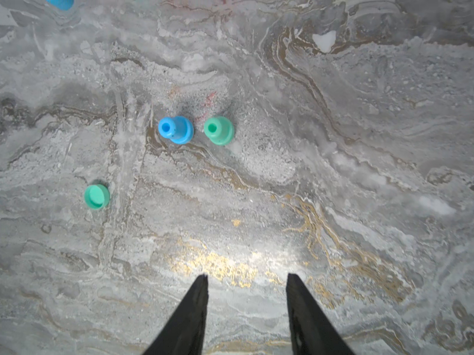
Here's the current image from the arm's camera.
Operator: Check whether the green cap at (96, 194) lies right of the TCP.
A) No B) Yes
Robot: A
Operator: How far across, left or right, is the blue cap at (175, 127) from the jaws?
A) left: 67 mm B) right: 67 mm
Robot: A
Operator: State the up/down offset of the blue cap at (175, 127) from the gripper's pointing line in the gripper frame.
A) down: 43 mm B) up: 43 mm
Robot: B
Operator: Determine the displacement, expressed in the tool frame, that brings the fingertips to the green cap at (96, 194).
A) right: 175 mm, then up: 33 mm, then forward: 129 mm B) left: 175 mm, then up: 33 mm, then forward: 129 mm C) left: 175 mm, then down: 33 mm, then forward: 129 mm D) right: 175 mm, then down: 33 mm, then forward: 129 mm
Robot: C
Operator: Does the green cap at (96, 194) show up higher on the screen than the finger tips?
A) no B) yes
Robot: B
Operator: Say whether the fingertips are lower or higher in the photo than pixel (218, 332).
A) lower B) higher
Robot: B
